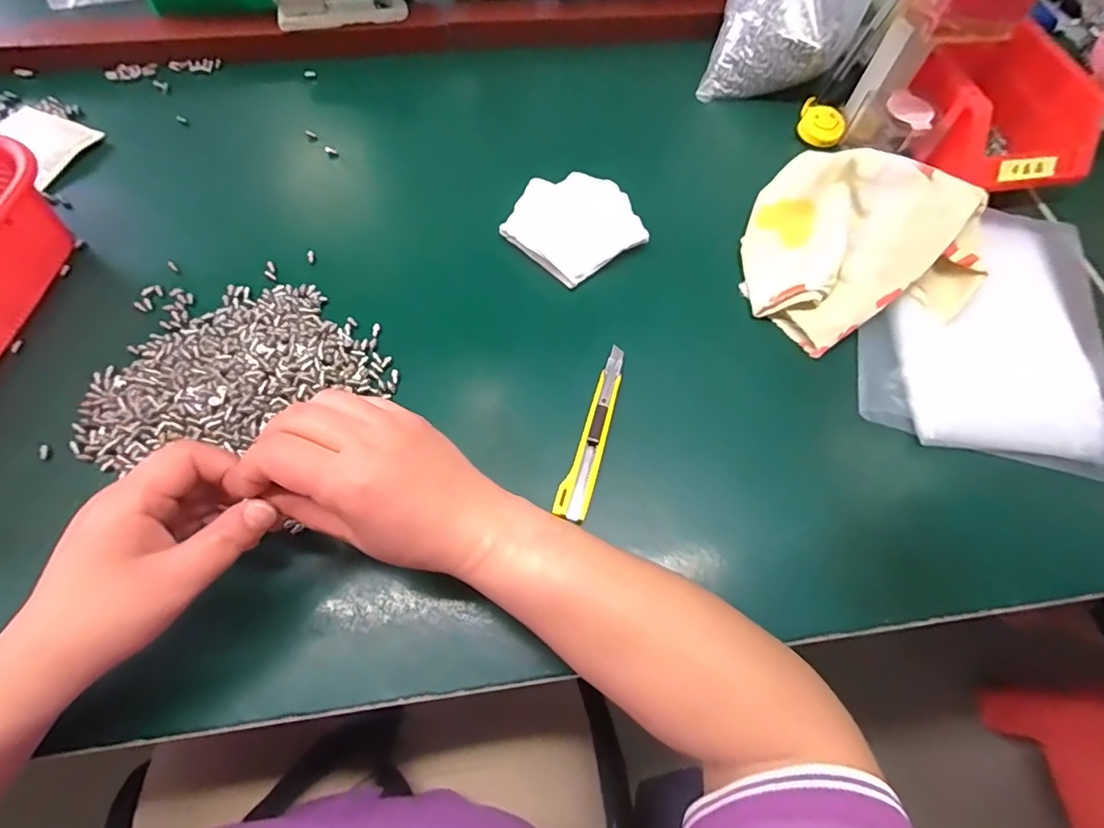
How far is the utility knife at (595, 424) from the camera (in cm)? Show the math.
Edge pixels: (622, 350), (566, 519)
Real size parallel to the image plane ≈ 12.5 cm
Apparent size = √((622 - 566)² + (519 - 350)²) = 178 px
Focal length ≈ 530 px
Depth = focal length · real size / apparent size = 530 · 12.5 / 178 = 37.2 cm
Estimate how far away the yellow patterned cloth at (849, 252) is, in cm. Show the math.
Edge pixels: (741, 271), (986, 271)
Real size parallel to the image plane ≈ 19.0 cm
Apparent size = 986 - 741 = 245 px
Depth = focal length · real size / apparent size = 530 · 19.0 / 245 = 41.1 cm
